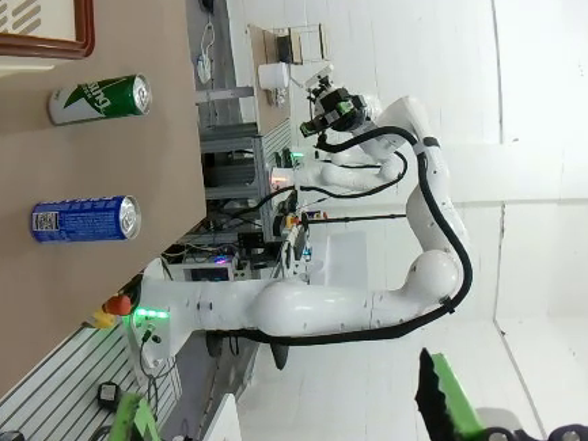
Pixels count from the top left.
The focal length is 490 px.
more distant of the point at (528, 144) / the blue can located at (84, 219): The point at (528, 144).
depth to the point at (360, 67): 4.2 metres.
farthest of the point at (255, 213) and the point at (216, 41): The point at (216, 41).
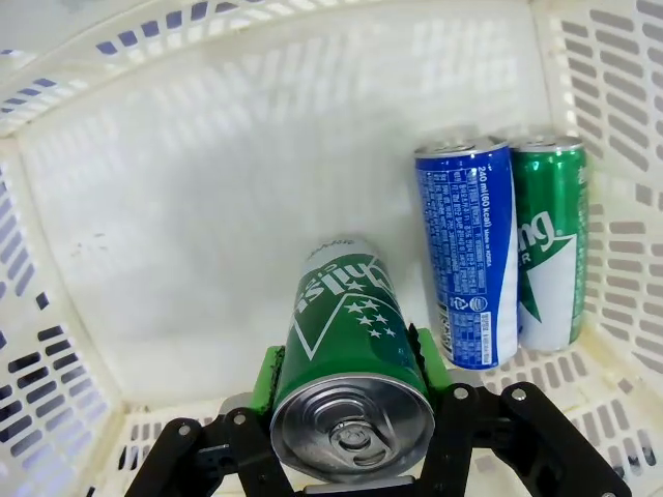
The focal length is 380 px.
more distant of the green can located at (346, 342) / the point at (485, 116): The point at (485, 116).
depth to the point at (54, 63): 0.1 metres.
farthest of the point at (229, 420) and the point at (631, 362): The point at (631, 362).
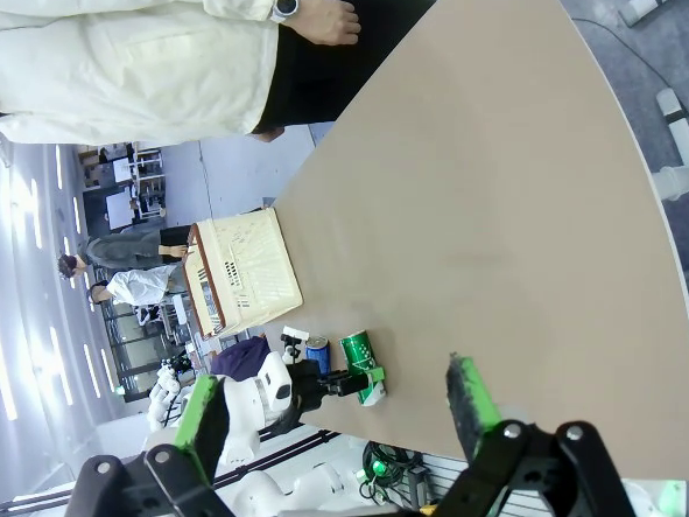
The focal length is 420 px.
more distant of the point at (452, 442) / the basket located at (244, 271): The basket located at (244, 271).
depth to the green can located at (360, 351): 0.7 metres.
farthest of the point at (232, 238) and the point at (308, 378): The point at (232, 238).
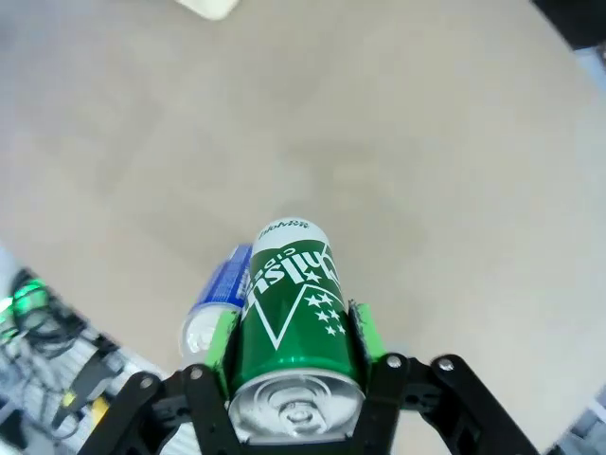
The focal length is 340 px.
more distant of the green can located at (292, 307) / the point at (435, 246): The point at (435, 246).
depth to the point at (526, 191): 0.3 metres.
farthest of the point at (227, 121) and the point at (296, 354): The point at (227, 121).
